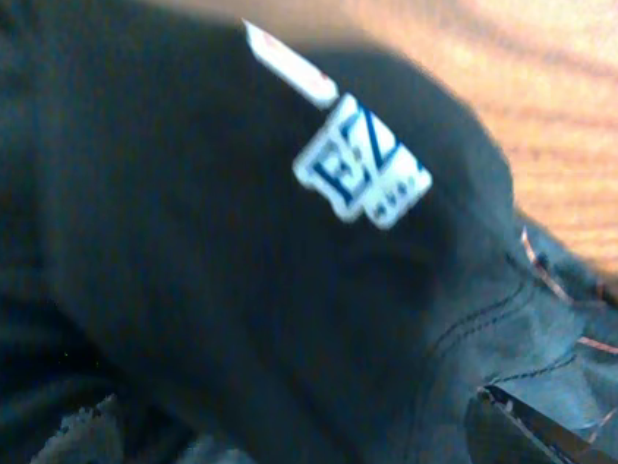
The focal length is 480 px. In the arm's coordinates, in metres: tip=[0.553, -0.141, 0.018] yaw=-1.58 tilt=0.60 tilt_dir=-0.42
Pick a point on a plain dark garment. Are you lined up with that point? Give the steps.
Plain dark garment: pixel (85, 248)
Spot straight below the gripper: (276, 398)
Error right in the picture ~ -0.042 m
Error up in the picture ~ 0.034 m
Picture right, in the arm's axes = (cos(yaw), sin(yaw)) = (cos(-1.58), sin(-1.58)) = (-0.009, -1.000)
Picture up, in the arm's axes = (-sin(yaw), cos(yaw)) = (1.000, -0.009)
Move = error right * picture right + error up * picture up = -0.042 * (-0.009, -1.000) + 0.034 * (1.000, -0.009) = (0.034, 0.042) m
Target = tip + move = (0.553, -0.141) + (0.034, 0.042) = (0.587, -0.099) m
Distance to move = sqrt(0.034**2 + 0.042**2) = 0.054 m
Lined up (within 0.02 m)? 0.054 >= 0.02, so no
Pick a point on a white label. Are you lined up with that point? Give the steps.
White label: pixel (274, 54)
Spot straight below the gripper: (276, 398)
Error right in the picture ~ -0.004 m
Error up in the picture ~ 0.076 m
Picture right, in the arm's axes = (cos(yaw), sin(yaw)) = (cos(-1.58), sin(-1.58)) = (-0.009, -1.000)
Picture up, in the arm's axes = (-sin(yaw), cos(yaw)) = (1.000, -0.009)
Move = error right * picture right + error up * picture up = -0.004 * (-0.009, -1.000) + 0.076 * (1.000, -0.009) = (0.076, 0.003) m
Target = tip + move = (0.553, -0.141) + (0.076, 0.003) = (0.629, -0.138) m
Distance to move = sqrt(0.076**2 + 0.003**2) = 0.076 m
Lined up (within 0.02 m)? 0.076 >= 0.02, so no
